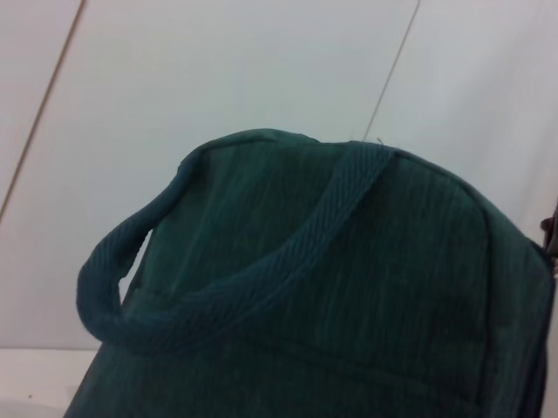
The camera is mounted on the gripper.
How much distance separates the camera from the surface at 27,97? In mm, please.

356 millimetres or so.

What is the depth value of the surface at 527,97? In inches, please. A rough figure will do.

Estimated at 37 inches.

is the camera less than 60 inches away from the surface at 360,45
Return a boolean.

True

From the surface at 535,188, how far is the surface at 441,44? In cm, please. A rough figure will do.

The distance is about 57 centimetres.

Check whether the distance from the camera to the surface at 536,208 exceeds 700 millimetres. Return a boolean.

True

